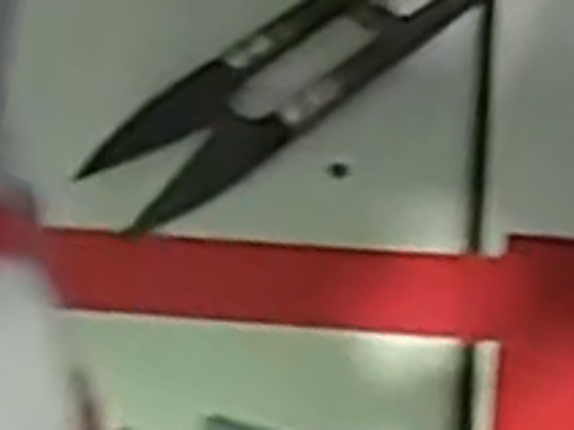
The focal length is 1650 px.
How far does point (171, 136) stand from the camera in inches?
11.82

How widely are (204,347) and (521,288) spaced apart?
5.6 cm

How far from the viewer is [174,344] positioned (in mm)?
282

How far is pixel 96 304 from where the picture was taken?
0.286 meters

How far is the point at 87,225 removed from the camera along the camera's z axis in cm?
29.4

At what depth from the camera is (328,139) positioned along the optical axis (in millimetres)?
303

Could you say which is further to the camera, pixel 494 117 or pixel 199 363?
pixel 494 117

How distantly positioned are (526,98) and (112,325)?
90 mm

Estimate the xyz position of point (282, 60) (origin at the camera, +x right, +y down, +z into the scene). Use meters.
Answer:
(-0.001, -0.029, 0.312)

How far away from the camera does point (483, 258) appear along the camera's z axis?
11.42 inches

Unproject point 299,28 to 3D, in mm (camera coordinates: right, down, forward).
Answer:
(2, -35, 314)

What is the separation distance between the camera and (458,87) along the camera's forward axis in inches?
12.25

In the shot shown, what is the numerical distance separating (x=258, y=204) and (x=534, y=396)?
60mm

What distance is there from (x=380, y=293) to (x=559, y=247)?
0.034 metres

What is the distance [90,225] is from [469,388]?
7.3cm

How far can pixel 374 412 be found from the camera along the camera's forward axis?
276 millimetres

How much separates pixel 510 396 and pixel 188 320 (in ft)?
0.186

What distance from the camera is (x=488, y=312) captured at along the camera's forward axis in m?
0.284

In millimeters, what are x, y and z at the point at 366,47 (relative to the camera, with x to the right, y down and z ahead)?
(15, -31, 309)
